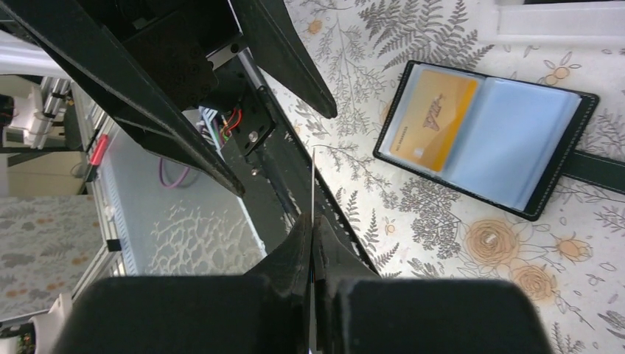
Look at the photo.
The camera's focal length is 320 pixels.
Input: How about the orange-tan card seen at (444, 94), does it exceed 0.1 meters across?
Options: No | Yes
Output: No
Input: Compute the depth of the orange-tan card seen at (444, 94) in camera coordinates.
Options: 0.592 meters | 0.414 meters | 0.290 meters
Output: 0.290 meters
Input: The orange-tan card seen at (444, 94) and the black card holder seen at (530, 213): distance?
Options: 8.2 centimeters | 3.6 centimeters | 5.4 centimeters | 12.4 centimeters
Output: 12.4 centimeters
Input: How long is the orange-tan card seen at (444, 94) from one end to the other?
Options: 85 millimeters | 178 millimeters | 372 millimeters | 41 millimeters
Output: 85 millimeters
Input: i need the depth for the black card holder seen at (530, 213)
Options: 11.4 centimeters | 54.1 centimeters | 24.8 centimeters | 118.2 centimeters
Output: 24.8 centimeters
